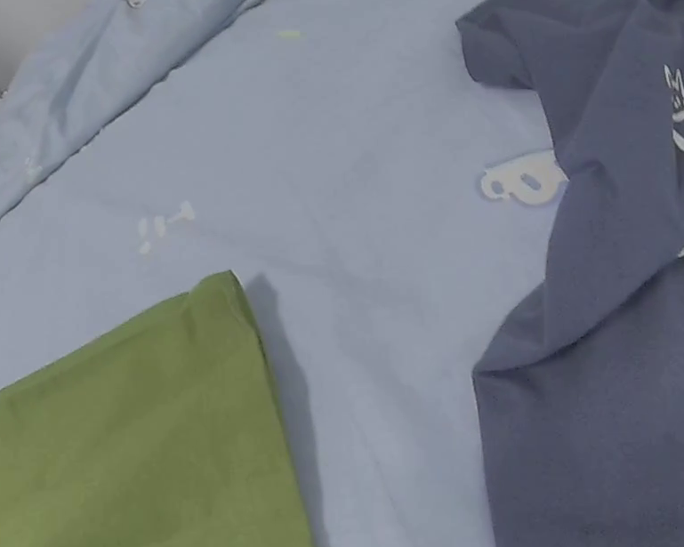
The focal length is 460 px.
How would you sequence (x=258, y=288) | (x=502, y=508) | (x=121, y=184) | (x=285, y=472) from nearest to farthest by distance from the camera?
1. (x=502, y=508)
2. (x=285, y=472)
3. (x=258, y=288)
4. (x=121, y=184)

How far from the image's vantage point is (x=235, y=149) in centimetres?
33.3

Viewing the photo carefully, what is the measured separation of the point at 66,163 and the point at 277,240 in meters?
0.353

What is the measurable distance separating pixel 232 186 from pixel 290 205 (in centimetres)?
5.6

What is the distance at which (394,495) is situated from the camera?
16.5cm

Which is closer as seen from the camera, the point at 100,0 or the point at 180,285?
the point at 180,285

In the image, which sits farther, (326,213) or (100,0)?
(100,0)

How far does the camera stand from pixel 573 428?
0.155 meters

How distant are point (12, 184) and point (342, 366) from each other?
19.54 inches

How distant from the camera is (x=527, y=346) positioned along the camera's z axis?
0.169 metres

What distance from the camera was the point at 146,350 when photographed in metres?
0.220

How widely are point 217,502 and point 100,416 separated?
0.082 m

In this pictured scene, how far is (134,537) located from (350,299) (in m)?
0.152

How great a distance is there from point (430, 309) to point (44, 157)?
0.473 metres

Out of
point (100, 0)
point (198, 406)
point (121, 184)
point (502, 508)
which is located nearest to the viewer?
point (502, 508)

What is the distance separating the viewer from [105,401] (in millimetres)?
210

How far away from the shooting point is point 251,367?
201 millimetres

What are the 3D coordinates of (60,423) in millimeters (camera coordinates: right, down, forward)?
(-152, 80, 210)

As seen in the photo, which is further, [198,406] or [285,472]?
[198,406]

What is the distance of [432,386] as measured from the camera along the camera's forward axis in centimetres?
18.7

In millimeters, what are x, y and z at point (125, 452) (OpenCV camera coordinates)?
(-100, 84, 191)

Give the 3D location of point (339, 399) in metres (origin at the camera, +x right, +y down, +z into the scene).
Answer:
(0.000, 0.053, 0.195)

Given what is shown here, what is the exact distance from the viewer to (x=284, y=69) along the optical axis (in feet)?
1.232
